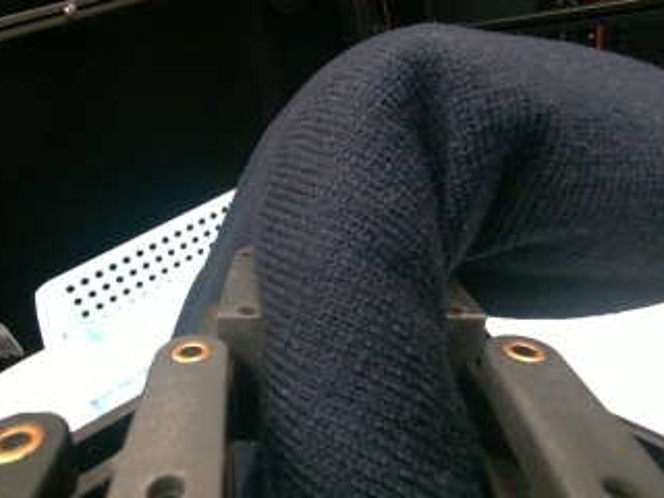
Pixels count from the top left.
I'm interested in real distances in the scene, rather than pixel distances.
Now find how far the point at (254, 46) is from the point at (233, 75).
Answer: 3.7 in
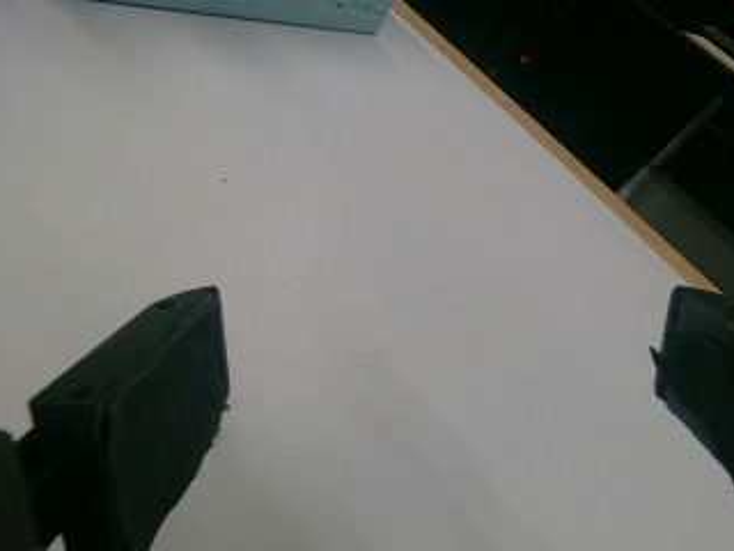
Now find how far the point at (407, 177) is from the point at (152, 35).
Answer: 6.6 in
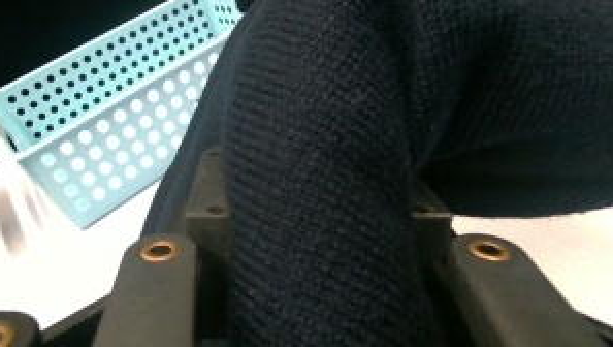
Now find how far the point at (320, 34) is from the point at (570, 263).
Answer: 8.0 in
